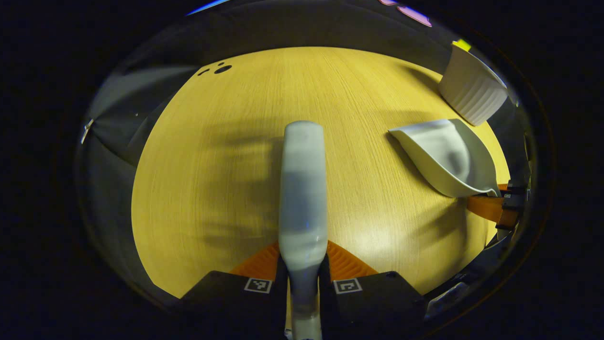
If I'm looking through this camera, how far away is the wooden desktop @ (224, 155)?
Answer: It's about 18.8 centimeters away.
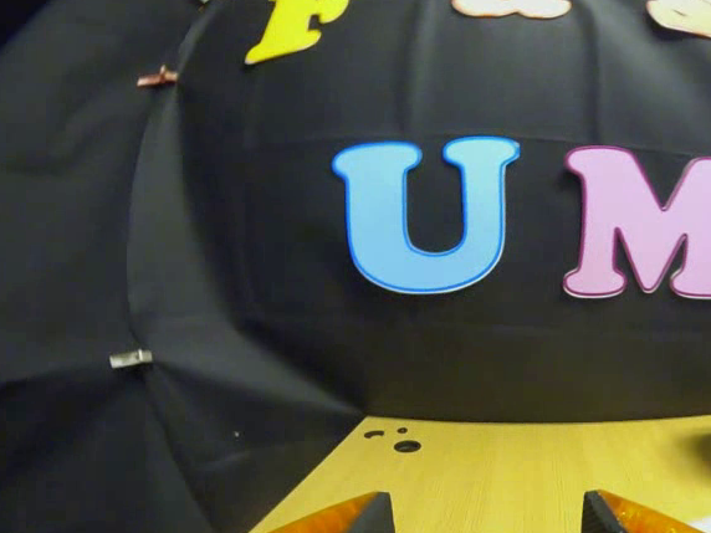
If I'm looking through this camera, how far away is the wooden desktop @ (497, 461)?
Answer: It's about 49.0 centimeters away.
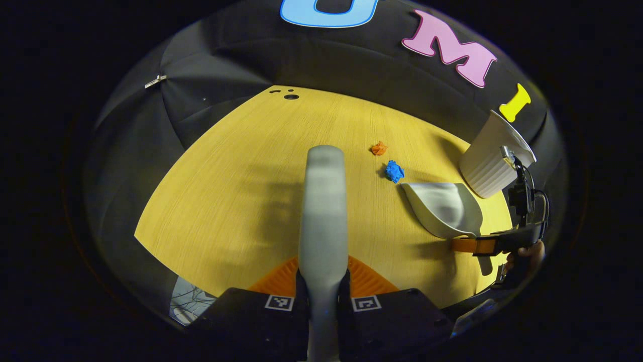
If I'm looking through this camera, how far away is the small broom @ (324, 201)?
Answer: It's about 12.5 centimeters away.
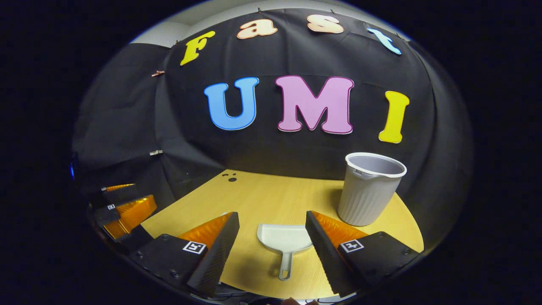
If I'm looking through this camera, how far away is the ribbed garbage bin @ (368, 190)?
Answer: It's about 25.0 centimeters away.
